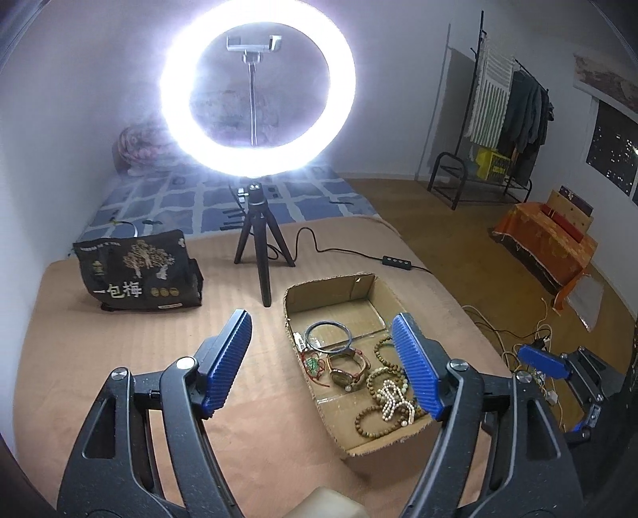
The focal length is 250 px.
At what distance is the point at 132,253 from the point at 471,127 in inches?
80.25

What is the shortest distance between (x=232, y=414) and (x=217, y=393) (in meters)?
0.263

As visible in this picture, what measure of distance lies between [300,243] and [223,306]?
0.792ft

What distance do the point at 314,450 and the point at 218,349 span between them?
26.2 centimetres

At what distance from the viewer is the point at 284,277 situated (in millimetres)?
483

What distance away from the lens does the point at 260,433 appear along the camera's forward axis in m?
0.244

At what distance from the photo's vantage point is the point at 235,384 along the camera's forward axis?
295 mm

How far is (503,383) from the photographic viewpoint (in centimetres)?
6.2

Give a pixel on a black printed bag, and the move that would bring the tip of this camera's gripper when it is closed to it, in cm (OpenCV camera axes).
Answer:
(137, 274), offset (-30.6, 0.4, 19.8)

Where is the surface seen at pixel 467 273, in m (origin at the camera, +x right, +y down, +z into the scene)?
(0.757, 0.113, 1.093)

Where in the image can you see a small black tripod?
[259,243]

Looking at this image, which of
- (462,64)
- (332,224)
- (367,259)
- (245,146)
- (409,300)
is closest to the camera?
(245,146)

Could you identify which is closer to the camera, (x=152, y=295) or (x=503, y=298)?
(x=152, y=295)

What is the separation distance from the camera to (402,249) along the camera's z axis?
0.610m

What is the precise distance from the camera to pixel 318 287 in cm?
39.6

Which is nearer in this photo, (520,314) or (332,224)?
(332,224)

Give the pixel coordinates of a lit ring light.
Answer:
(257, 90)

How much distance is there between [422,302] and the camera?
1.512 ft

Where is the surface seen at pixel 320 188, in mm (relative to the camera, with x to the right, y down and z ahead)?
(3, -230, 875)

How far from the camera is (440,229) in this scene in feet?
4.631
